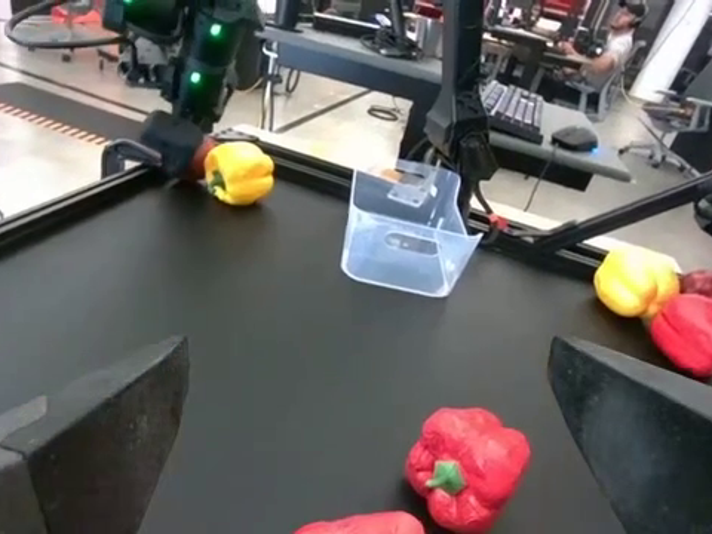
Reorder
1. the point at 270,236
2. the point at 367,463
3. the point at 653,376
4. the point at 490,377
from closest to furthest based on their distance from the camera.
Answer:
1. the point at 653,376
2. the point at 367,463
3. the point at 490,377
4. the point at 270,236

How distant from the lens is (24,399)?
0.301m

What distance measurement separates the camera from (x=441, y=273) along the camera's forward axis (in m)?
0.500

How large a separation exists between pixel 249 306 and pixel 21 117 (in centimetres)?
322.4

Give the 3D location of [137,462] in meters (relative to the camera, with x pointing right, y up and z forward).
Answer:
(-0.038, -0.034, 0.081)

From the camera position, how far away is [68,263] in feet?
1.420

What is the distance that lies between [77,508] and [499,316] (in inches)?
19.31

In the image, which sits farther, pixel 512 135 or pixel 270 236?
pixel 512 135

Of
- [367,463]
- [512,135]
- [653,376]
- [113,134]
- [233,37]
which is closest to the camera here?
[653,376]

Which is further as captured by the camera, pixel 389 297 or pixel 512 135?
pixel 512 135

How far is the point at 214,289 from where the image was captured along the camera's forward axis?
0.447 metres

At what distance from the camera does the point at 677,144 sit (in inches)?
202.73

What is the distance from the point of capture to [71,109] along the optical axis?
10.206 feet

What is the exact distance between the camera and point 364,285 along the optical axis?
51.1 cm

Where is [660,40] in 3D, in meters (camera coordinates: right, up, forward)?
(2.889, 2.150, 4.713)

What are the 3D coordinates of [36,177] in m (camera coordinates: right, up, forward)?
(-1.572, 0.442, 2.263)

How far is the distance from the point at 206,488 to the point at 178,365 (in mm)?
221

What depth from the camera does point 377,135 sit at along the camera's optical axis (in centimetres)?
367.3

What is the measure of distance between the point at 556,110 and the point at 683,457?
57.02 inches

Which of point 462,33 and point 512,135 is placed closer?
point 462,33

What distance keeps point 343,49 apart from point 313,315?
0.698 metres

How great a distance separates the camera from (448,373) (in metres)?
0.424

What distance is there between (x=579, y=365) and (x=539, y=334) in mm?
435
